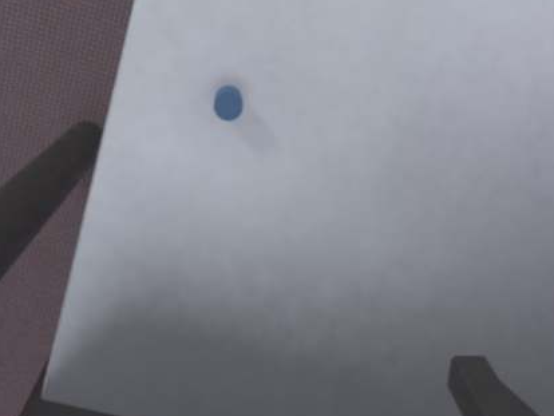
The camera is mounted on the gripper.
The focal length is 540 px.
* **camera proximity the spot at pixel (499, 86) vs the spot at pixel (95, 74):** The spot at pixel (499, 86).
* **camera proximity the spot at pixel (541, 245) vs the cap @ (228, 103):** The cap @ (228, 103).
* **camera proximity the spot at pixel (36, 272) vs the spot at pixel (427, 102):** The spot at pixel (427, 102).
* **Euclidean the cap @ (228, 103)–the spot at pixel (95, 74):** 0.932 m.
